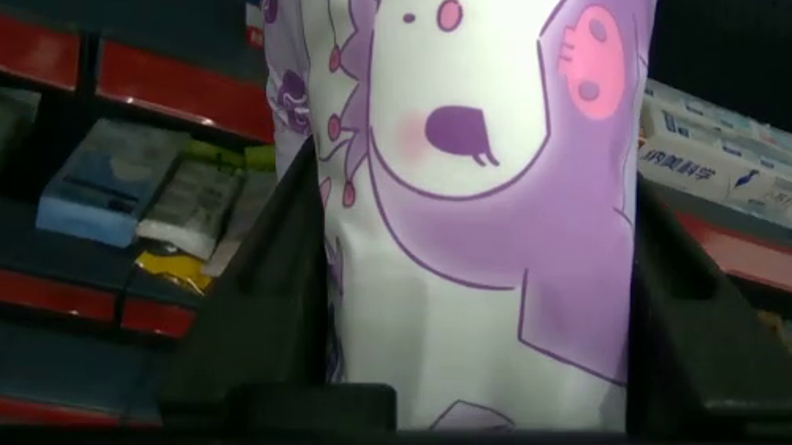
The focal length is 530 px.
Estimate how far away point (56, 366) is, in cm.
93.9
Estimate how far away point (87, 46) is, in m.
0.38
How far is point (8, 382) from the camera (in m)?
0.90
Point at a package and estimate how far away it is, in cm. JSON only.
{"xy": [100, 192], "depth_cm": 71.4}
